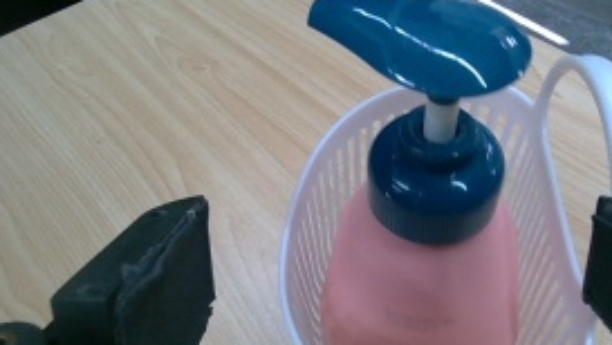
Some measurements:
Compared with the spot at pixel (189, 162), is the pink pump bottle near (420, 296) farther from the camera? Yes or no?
No
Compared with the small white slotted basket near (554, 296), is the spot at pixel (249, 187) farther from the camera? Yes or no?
Yes
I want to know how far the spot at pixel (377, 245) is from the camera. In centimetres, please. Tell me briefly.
Seen from the camera, the spot at pixel (377, 245) lies at a depth of 14.1 centimetres.
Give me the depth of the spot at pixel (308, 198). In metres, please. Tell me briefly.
In camera coordinates, the spot at pixel (308, 198) has a depth of 0.177 metres.
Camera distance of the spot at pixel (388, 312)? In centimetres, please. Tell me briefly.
The camera is separated from the spot at pixel (388, 312) by 14.7 centimetres.
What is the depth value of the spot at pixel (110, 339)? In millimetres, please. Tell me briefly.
The spot at pixel (110, 339) has a depth from the camera of 64 millimetres.
